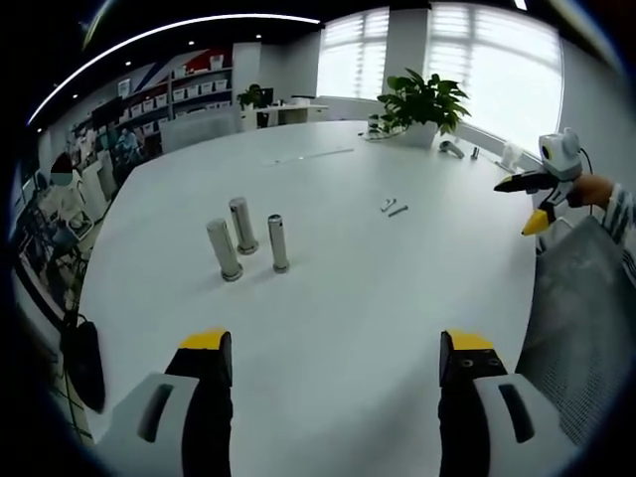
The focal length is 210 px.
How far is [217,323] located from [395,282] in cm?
18.4

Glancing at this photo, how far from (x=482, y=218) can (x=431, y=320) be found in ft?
0.990

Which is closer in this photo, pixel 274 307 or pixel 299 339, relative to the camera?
pixel 299 339

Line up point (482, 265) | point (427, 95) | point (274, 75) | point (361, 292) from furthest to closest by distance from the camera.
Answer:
point (274, 75), point (427, 95), point (482, 265), point (361, 292)

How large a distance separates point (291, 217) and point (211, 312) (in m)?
0.176

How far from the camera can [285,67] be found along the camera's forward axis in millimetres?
3598

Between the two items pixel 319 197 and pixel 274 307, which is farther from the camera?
pixel 319 197

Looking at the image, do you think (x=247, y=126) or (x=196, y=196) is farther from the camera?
(x=247, y=126)

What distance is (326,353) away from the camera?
15.4 centimetres

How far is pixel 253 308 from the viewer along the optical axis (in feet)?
0.594

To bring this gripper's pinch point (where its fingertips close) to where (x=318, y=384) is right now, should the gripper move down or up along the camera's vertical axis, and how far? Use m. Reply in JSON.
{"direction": "down", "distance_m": 0.048}

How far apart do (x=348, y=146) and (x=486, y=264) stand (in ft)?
1.831

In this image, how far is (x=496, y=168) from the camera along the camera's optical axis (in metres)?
0.823

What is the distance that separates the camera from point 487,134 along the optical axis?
5.207ft

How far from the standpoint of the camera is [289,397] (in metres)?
0.122

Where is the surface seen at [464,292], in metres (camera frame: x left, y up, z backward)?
(-0.155, -0.058, -0.206)

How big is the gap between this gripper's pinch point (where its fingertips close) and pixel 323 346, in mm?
52

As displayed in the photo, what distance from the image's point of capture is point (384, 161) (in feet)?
1.795

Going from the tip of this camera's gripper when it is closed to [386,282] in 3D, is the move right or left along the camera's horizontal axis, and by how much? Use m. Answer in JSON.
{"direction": "right", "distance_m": 0.054}

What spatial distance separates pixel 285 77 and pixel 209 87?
5.947 ft

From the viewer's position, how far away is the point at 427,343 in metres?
0.161

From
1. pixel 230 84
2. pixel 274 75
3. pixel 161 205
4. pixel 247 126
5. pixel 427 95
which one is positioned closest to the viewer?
pixel 161 205

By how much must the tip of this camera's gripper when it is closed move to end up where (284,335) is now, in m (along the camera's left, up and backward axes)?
(0.043, -0.020, -0.048)

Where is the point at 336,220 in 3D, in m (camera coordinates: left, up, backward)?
(-0.007, 0.033, -0.300)

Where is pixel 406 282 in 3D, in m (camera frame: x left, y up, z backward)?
(-0.082, -0.043, -0.217)

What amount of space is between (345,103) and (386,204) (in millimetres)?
3458

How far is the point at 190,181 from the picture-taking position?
403mm
